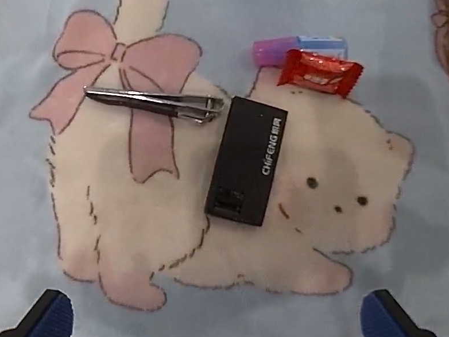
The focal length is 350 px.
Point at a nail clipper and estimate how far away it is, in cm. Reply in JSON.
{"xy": [151, 101], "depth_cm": 17.8}
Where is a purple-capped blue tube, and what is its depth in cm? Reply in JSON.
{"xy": [295, 45], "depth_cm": 17.6}
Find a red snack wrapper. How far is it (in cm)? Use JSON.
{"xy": [318, 73], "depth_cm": 17.4}
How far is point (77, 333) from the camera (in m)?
0.17
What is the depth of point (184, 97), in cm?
18.2
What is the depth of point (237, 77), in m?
0.19
